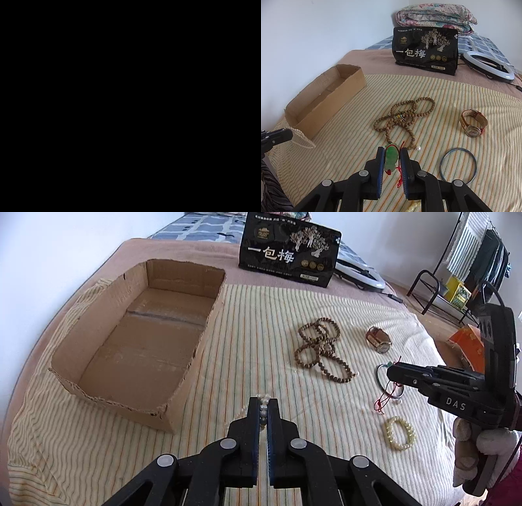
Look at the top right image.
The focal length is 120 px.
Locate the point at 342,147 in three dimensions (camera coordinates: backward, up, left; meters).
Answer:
(-0.224, -0.085, 0.102)

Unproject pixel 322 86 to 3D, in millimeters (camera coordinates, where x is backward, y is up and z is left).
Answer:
(-397, 81, 260)

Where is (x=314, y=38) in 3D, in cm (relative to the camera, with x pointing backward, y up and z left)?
(-46.3, 37.2, 39.8)

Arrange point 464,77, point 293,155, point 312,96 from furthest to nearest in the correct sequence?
point 312,96, point 464,77, point 293,155

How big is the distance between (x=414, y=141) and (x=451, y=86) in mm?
200

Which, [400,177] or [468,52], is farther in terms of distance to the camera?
[468,52]

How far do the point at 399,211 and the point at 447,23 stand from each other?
1.226m

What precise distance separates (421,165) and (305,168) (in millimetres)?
258

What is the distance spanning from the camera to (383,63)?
0.487 m

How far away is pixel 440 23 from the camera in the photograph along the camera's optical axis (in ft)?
2.725

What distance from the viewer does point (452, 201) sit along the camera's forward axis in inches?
1.95

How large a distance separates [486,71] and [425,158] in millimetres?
368

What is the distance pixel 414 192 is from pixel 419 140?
0.154 meters

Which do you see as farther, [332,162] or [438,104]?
[438,104]

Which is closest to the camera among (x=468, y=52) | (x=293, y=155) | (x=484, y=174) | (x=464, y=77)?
(x=484, y=174)

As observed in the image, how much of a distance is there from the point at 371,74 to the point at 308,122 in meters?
0.265

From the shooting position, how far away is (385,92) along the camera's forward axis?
0.330 metres

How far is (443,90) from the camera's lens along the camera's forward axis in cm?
29.5

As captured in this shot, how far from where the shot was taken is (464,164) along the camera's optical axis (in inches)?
6.23

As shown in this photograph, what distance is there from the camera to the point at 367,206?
137 mm

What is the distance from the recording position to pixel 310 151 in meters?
0.232

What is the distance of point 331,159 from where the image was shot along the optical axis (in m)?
0.208
